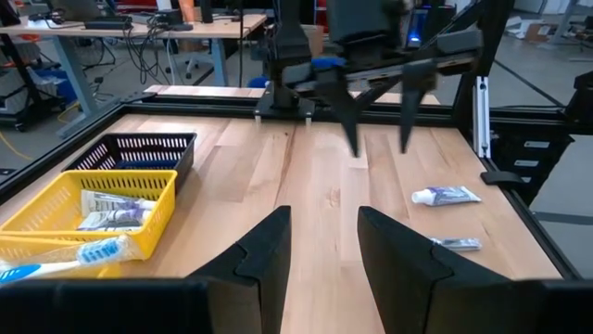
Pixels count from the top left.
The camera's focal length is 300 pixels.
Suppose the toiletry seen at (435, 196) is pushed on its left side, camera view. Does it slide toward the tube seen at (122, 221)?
No

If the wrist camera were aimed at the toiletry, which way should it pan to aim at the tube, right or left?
Left

